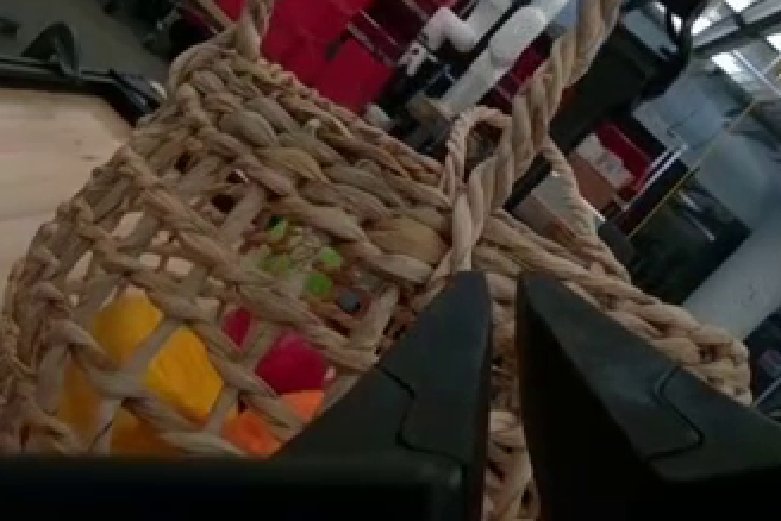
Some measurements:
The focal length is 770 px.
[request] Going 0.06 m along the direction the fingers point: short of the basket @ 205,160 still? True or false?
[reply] True
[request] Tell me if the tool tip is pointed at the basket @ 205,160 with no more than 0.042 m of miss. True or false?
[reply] False
